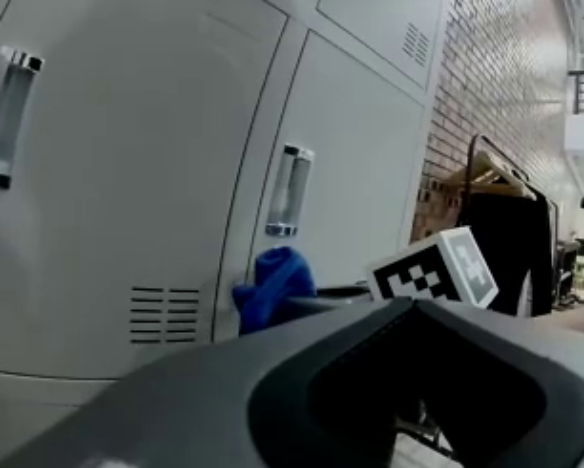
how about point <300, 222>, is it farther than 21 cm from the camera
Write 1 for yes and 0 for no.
1
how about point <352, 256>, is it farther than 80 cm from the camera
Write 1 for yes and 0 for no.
0
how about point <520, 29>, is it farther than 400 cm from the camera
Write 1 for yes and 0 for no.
0
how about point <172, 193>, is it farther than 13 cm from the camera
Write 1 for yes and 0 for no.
1
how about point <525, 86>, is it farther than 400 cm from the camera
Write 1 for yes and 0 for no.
0
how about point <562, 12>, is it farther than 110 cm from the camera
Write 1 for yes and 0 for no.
1
